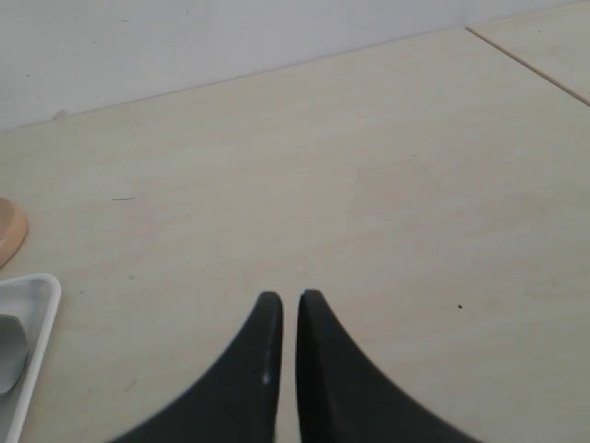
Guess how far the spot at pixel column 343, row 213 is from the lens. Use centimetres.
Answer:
Maybe 38.2 centimeters.
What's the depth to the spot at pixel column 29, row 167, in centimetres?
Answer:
Somewhere near 54.4 centimeters.
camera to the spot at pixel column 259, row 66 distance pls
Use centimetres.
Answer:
About 63.7 centimeters.
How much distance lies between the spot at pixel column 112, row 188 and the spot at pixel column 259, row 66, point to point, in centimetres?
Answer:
Approximately 27.7 centimeters.
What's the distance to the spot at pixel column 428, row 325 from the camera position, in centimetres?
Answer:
The depth is 28.7 centimeters.
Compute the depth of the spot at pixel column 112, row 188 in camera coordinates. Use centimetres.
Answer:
The camera is 47.6 centimeters from the spot at pixel column 112, row 188.
